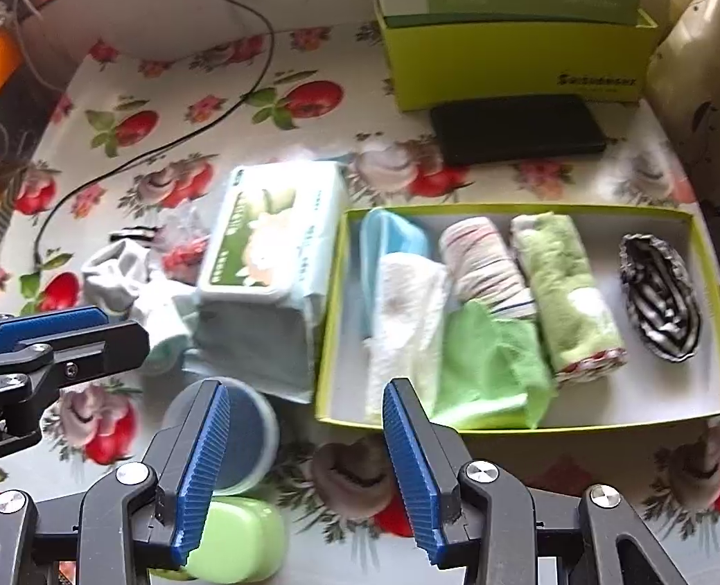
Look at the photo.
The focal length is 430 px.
Depth reading at point (391,311)? Give it in mm.
Looks like 253 mm.
Point (337,194) is how far from the camera? Give it in mm.
It's 297 mm away.
Tell me the distance between the camera and point (333,508). Give it in mm.
Depth: 249 mm.
Compared with point (477,297), is point (543,134) closer to the camera?
nope
From this vantage point, how far off is point (475,225)? Give it in mm.
263 mm or so.
How far off is point (185,83) from point (333,508)? Give it in mm.
Approximately 547 mm.
Depth to point (185,83), please. Give it in mm.
Depth: 504 mm.
